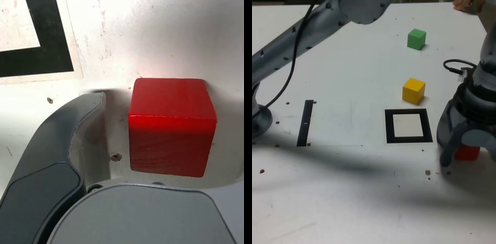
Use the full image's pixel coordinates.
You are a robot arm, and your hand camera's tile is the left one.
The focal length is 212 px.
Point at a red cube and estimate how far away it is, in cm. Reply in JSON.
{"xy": [172, 125], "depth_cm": 10.0}
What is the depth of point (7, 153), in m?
0.205
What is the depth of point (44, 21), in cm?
12.4
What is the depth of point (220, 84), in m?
0.124
